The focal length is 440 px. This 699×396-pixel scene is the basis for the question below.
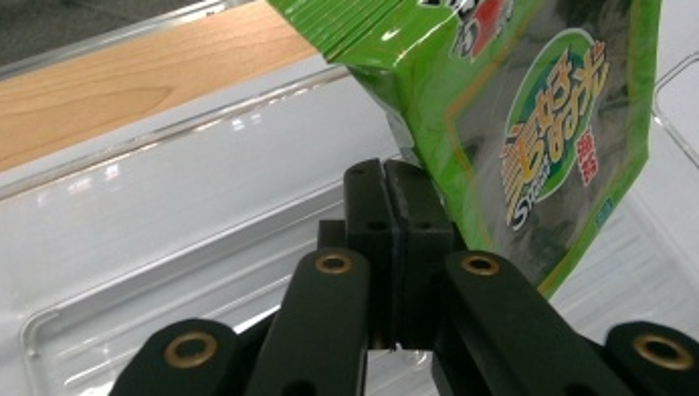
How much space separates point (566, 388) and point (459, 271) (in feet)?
0.089

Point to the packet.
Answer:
(518, 95)

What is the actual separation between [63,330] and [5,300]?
0.026 metres

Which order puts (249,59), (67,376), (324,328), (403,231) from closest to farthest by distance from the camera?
(324,328) → (403,231) → (67,376) → (249,59)

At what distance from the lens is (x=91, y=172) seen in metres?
0.188

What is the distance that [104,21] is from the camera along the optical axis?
1.041m

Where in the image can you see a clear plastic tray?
(174, 259)

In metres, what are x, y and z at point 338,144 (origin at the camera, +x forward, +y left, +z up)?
(0.200, 0.005, 0.024)

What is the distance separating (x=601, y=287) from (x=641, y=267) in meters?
0.023

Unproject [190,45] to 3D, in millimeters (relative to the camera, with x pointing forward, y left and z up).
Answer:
(244, 88, 84)

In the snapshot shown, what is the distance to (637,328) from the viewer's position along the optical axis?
64 mm

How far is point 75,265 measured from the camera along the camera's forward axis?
17.1 centimetres

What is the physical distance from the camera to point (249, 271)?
0.573 feet

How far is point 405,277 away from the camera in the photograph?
0.278 feet

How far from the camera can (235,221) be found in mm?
183

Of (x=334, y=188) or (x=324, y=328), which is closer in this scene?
(x=324, y=328)

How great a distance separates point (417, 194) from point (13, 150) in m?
0.214

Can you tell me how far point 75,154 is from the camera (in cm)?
19.3

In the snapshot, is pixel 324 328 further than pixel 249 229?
No
